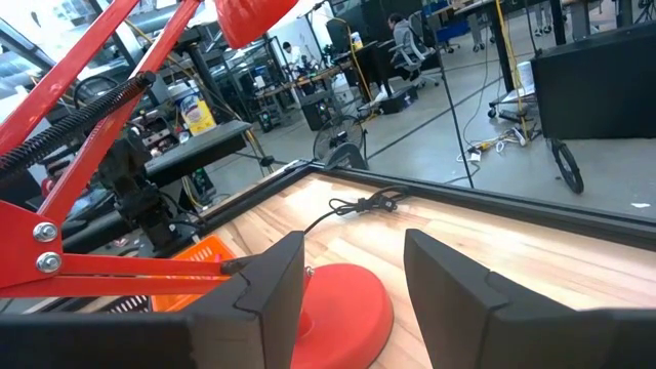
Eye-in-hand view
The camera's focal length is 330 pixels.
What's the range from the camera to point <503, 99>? Close to 2.830 meters.
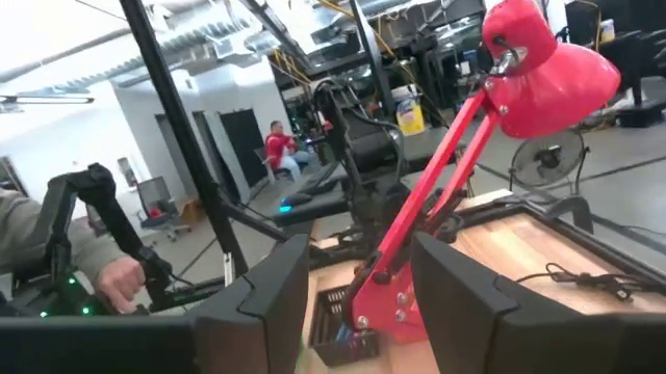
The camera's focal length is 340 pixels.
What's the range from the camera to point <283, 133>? Close to 5.371 meters.
